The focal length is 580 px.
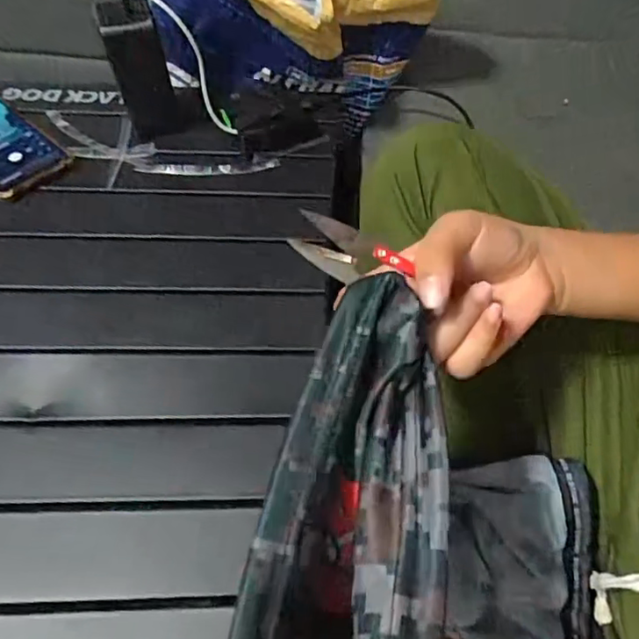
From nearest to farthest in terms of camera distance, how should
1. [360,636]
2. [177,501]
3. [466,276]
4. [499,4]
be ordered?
[360,636]
[466,276]
[177,501]
[499,4]

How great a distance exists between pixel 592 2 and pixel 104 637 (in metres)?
1.14

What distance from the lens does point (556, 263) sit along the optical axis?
309 mm

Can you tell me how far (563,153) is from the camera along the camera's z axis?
89.4 centimetres

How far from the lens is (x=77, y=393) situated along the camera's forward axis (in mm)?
484

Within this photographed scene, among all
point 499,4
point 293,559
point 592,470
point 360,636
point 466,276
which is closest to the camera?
point 360,636

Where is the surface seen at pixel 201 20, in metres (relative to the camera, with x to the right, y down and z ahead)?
(-0.127, -0.324, 0.618)

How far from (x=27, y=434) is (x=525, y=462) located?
0.36 metres

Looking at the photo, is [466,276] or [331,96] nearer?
[466,276]

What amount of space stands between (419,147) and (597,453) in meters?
0.25

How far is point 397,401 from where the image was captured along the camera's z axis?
256 millimetres

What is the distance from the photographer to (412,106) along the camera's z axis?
2.302 feet

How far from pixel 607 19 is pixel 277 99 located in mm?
722

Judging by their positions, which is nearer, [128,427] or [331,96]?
[128,427]

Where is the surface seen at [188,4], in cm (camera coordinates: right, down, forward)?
(-13.9, -33.7, 61.0)

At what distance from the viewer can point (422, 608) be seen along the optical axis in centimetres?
21.2

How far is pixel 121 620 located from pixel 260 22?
52.7cm

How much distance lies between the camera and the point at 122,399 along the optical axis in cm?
47.9

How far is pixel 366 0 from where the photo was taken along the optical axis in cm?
58.0

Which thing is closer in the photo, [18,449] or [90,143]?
[18,449]

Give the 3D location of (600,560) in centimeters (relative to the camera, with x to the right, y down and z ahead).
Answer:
(20.6, 17.4, 42.5)

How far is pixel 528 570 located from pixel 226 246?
1.181 ft

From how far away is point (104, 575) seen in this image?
1.380 ft
